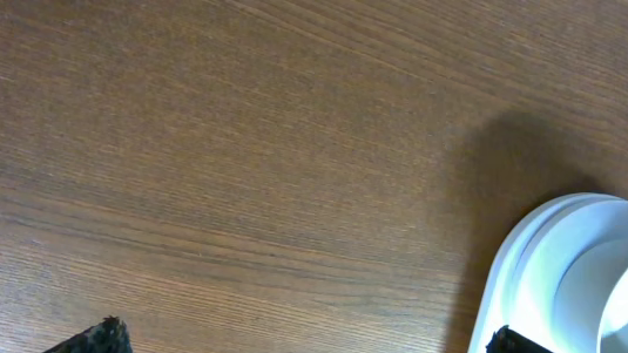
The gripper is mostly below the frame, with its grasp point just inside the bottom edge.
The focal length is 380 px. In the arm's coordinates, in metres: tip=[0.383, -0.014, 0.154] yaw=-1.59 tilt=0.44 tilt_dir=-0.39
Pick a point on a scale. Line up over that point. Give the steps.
Scale: pixel (581, 221)
Where the gripper would land: (272, 251)
Error right in the image ≈ 0.203 m
Error up in the image ≈ 0.022 m
Image right, in the arm's axes = (cos(yaw), sin(yaw)) = (cos(-1.59), sin(-1.59)) = (-0.019, -1.000)
Image up, in the arm's axes = (-sin(yaw), cos(yaw)) = (1.000, -0.019)
Move = error right × image right + error up × image up = 0.203 × (-0.019, -1.000) + 0.022 × (1.000, -0.019) = (0.018, -0.203) m
New position = tip + move = (0.383, -0.014) + (0.018, -0.203) = (0.401, -0.217) m
Distance to move = √(0.018² + (-0.203)²) = 0.204 m
Lined up before the move (within 0.02 m)? 0.204 ≥ 0.02, so no
